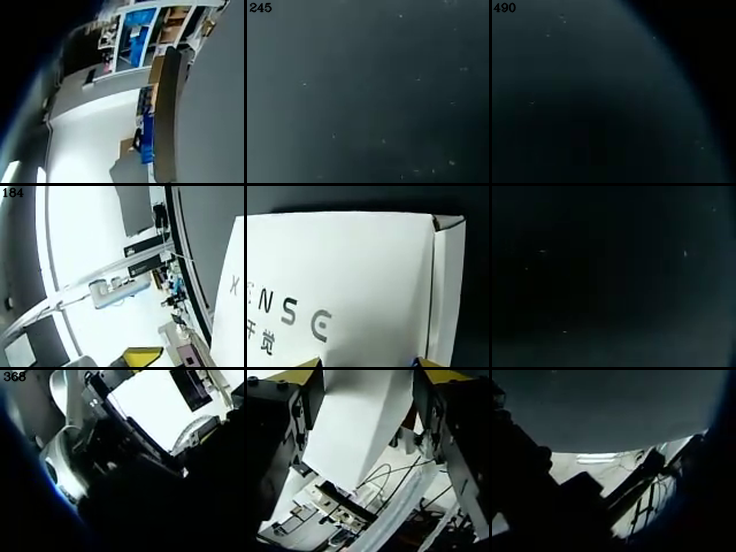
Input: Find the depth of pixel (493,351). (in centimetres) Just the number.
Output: 13.3
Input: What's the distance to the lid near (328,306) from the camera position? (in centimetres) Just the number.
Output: 12.5
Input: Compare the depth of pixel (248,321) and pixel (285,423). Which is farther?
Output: pixel (248,321)
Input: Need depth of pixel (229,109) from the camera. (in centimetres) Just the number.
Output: 23.5
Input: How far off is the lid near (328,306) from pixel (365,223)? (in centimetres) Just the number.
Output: 4.7
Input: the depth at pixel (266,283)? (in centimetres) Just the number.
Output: 16.3
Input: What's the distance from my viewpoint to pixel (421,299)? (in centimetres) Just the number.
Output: 10.6
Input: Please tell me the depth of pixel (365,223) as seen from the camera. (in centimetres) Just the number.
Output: 12.0
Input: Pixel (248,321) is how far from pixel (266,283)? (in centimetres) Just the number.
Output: 3.8
